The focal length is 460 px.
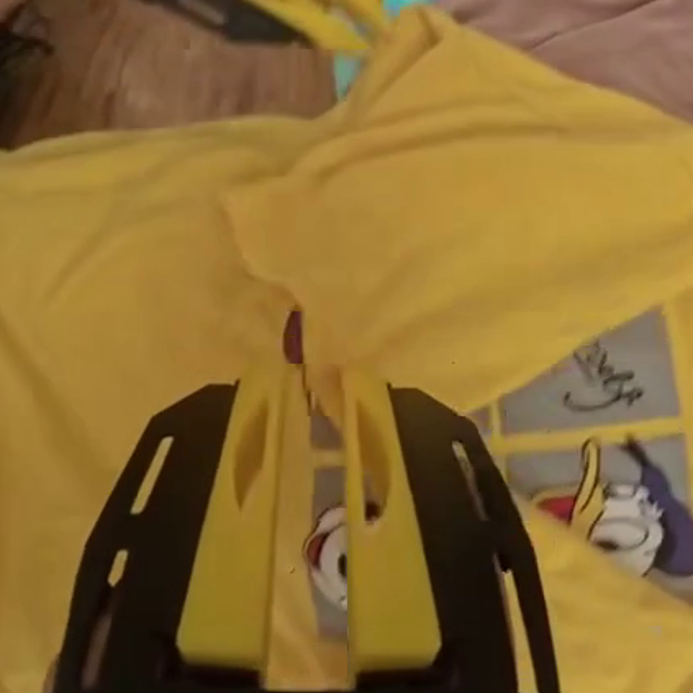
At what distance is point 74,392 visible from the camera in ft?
0.681

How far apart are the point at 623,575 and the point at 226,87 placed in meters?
1.293

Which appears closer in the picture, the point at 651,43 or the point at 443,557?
the point at 443,557

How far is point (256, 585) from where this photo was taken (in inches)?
2.51

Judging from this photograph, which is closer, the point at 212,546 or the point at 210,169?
the point at 212,546

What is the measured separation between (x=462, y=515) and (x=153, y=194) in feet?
0.716

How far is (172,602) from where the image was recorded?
0.059m

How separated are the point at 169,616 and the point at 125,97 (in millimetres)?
1562

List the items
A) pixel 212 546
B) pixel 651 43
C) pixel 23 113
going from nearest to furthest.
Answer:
pixel 212 546 < pixel 651 43 < pixel 23 113

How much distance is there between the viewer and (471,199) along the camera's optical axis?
19.5 centimetres

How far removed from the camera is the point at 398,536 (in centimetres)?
7.4

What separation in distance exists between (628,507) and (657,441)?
0.030 meters

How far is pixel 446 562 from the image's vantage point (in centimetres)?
7.0

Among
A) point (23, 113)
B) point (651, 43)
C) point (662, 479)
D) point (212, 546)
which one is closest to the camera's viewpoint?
point (212, 546)

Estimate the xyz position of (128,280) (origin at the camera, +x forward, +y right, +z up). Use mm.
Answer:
(217, -111, 35)

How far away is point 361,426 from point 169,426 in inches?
1.63

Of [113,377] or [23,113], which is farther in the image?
[23,113]

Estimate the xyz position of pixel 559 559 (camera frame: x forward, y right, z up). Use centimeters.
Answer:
(15.5, 8.4, -8.0)

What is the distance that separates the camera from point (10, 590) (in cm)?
17.4

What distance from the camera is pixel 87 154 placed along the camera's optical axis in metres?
0.229

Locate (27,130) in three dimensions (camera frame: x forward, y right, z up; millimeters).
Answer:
(1324, -1141, 815)

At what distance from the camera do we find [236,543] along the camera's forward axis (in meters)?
0.070

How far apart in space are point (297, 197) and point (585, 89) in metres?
0.149
